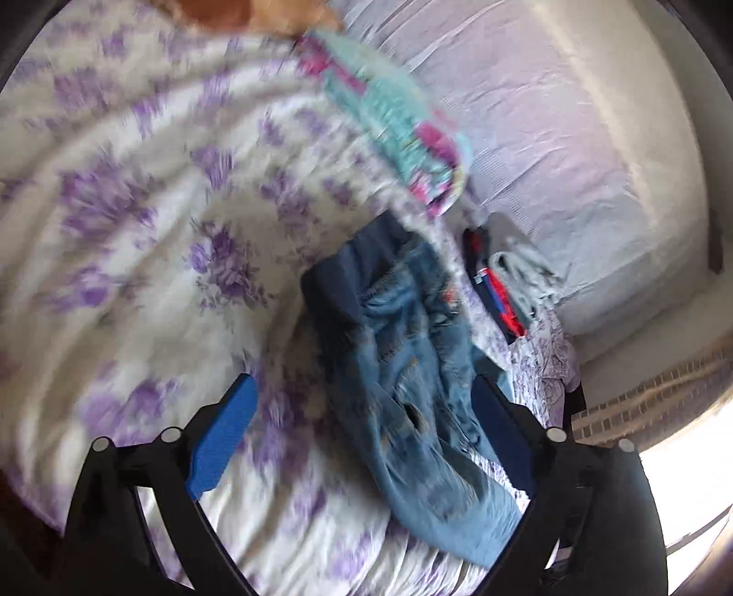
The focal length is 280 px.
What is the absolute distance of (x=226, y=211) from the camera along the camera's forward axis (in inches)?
6.42

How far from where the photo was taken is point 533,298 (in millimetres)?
580

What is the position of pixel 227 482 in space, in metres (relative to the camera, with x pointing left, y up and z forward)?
(0.063, -0.085, 0.101)

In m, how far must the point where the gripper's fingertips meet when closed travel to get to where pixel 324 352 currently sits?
0.048

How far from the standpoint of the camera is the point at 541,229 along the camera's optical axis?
79.0cm

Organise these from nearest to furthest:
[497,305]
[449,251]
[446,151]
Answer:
1. [446,151]
2. [449,251]
3. [497,305]

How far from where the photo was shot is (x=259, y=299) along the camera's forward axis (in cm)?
16.3

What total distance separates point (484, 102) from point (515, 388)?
798 millimetres

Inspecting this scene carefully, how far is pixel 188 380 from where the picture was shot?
0.109m

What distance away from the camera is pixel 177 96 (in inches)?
5.82

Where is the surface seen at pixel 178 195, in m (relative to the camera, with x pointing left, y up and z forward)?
(0.111, 0.064, 0.135)

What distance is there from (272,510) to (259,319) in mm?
108

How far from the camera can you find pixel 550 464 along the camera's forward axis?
5.5 centimetres

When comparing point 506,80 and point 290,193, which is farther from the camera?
point 506,80

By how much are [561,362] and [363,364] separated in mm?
1128

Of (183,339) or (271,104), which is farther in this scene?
(271,104)

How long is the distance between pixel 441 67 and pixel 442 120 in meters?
0.279

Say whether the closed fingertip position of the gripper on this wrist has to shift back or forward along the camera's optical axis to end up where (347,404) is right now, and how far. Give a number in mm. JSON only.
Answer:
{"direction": "forward", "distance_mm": 22}

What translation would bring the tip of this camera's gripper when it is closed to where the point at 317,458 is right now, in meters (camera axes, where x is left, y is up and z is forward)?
(0.026, -0.056, 0.014)

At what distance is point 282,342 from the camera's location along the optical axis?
164 mm

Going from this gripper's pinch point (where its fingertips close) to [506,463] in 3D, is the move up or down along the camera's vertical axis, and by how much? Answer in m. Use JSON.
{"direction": "down", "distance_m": 0.018}

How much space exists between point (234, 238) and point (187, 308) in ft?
0.196

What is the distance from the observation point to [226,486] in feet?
0.327

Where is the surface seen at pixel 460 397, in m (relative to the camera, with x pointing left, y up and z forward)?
(-0.096, -0.095, 0.256)

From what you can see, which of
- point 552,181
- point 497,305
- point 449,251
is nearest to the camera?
point 449,251

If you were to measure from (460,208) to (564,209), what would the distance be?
0.386 meters

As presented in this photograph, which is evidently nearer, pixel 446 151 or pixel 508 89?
pixel 446 151
